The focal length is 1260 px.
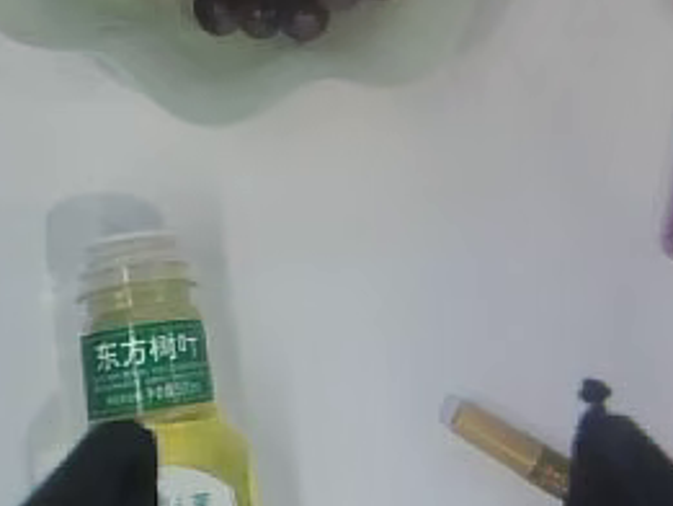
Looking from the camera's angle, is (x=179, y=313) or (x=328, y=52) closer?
(x=179, y=313)

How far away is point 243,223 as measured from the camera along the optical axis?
467mm

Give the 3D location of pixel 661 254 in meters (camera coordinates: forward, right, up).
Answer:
(0.488, 0.125, 0.000)

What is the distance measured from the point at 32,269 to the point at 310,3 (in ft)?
0.45

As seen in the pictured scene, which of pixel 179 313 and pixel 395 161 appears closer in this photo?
pixel 179 313

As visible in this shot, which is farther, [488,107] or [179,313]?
[488,107]

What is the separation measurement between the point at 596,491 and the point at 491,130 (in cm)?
38.5

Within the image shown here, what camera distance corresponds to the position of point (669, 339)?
1.585ft

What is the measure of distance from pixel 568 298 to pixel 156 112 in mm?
170

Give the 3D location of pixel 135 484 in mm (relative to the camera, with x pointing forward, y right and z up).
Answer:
(106, -17, -19)

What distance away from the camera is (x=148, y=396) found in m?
0.41

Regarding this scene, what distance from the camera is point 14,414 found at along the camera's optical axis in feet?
1.47

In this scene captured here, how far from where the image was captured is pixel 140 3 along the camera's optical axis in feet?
1.51

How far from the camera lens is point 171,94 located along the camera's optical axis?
46.6cm

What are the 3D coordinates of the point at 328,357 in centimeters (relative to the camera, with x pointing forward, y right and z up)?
(46.4, -0.3, -3.8)

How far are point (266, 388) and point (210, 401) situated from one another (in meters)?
0.04

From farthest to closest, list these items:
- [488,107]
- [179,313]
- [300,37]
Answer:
[488,107]
[300,37]
[179,313]

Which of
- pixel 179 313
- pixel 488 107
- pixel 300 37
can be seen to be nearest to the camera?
pixel 179 313

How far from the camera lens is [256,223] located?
1.533ft

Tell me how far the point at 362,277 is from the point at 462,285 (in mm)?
38

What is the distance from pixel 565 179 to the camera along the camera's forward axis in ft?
1.60

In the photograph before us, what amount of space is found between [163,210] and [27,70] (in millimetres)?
72

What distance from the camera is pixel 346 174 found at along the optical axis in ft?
1.56
